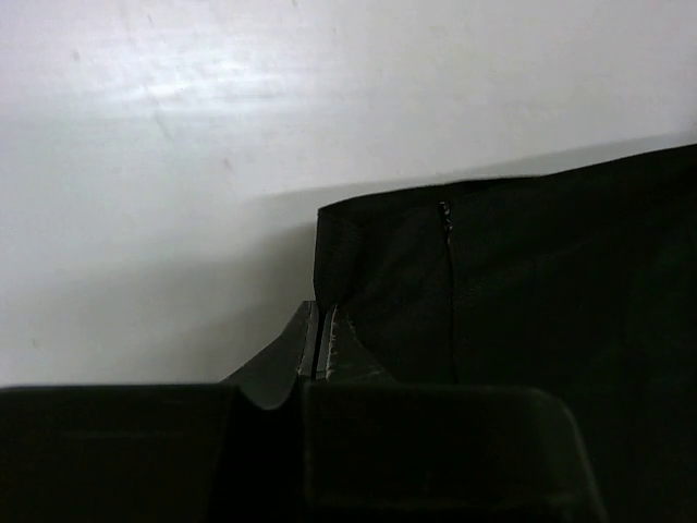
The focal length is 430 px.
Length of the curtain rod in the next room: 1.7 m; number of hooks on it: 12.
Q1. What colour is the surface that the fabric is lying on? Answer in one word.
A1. White

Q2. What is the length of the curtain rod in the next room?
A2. The curtain rod in the next room is 1.7 m long.

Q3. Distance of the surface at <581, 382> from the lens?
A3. 27.3 cm.

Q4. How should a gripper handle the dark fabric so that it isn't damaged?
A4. Pinch it gently near its edge and lift it slowly so it doesn't snag or tear.

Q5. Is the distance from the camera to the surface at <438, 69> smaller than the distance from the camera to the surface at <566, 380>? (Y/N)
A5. Y.

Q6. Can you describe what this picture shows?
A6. A dark gripper is at the edge of a piece of black fabric with a visible seam, lying on a pale, slightly shiny surface.

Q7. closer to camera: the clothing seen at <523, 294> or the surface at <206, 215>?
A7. The surface at <206, 215>.

